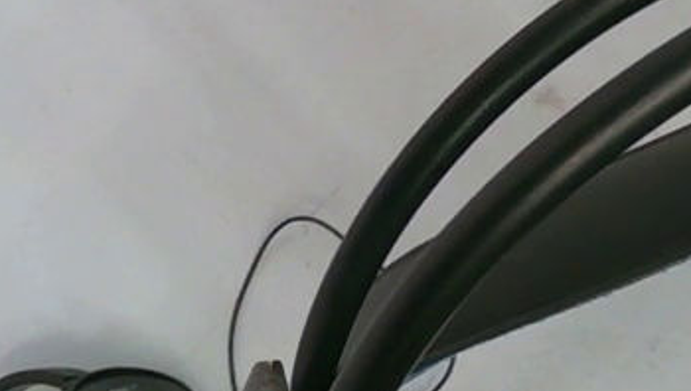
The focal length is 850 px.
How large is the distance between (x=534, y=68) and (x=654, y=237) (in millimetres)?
25

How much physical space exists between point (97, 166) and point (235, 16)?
0.394 ft

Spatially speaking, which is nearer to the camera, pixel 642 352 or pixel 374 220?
pixel 374 220

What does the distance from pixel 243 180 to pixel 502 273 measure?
366 millimetres

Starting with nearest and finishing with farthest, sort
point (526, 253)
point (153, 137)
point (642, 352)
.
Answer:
point (526, 253) → point (642, 352) → point (153, 137)

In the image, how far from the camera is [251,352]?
0.448m

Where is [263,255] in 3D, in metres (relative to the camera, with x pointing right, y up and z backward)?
(-0.044, -0.033, -0.455)

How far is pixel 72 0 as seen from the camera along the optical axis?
1.736 ft

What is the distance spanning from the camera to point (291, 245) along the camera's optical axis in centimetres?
45.0

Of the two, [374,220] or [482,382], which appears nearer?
[374,220]

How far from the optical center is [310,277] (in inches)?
17.41

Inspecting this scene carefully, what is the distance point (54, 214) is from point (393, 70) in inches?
8.81

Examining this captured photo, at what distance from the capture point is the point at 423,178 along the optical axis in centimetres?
10.9

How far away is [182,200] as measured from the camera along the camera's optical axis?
47.8 centimetres

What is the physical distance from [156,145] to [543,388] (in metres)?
0.253

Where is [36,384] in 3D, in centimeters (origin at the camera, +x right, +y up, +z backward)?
(-17.4, -10.6, -46.6)

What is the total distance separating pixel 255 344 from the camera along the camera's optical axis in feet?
1.468

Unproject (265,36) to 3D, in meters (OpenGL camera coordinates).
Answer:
(-0.044, 0.086, -0.475)

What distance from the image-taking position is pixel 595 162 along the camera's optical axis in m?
0.083

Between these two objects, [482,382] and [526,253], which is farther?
[482,382]

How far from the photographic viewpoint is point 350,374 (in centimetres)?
8.9

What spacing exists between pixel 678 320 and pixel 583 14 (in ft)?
1.001

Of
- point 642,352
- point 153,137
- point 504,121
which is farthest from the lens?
point 153,137
